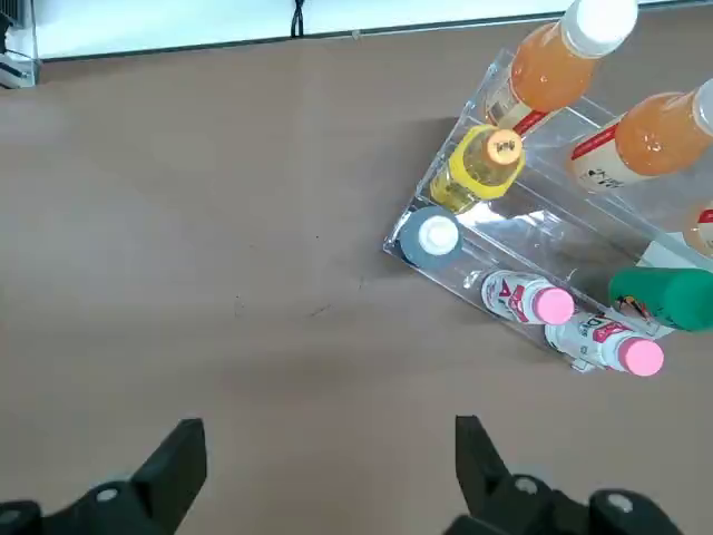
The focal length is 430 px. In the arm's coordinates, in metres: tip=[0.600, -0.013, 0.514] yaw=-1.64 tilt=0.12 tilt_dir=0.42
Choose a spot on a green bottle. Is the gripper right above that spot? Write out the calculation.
Green bottle: at (670, 295)
Going straight down, the gripper lands at: (372, 301)
Gap right in the picture ≈ 0.309 m
Gap up in the picture ≈ 0.022 m
Picture right, in the arm's axes = (cos(yaw), sin(yaw)) = (cos(-1.64), sin(-1.64)) = (-0.069, -0.998)
Picture up, in the arm's axes = (-sin(yaw), cos(yaw)) = (0.998, -0.069)
Move = gap right * picture right + gap up * picture up = 0.309 * (-0.069, -0.998) + 0.022 * (0.998, -0.069) = (0.001, -0.310) m
Goal = tip + move = (0.600, -0.013) + (0.001, -0.310) = (0.601, -0.323) m
Distance to move = sqrt(0.001^2 + (-0.310)^2) = 0.310 m
Lined up (within 0.02 m)? 0.310 >= 0.02, so no
